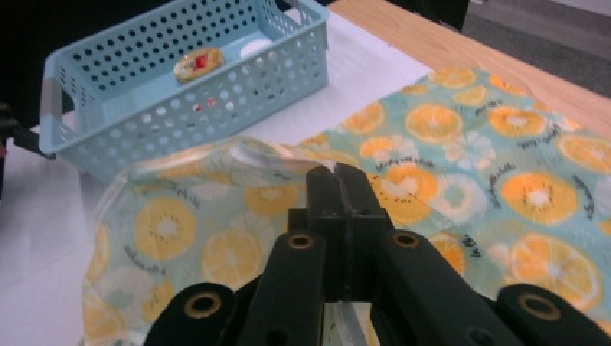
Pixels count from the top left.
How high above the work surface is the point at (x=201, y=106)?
55 millimetres.

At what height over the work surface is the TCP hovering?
140 millimetres.

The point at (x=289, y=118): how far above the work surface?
0 millimetres.

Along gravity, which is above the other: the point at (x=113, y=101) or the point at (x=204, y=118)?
The point at (x=204, y=118).

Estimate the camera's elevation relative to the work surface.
235 millimetres.

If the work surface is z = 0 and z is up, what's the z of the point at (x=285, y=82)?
36 millimetres.

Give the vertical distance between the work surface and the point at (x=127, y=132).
66 millimetres.

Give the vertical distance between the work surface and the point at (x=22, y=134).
61 millimetres.

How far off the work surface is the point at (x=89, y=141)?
74 millimetres.

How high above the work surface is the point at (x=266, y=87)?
39 millimetres.

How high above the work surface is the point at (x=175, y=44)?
33 millimetres.

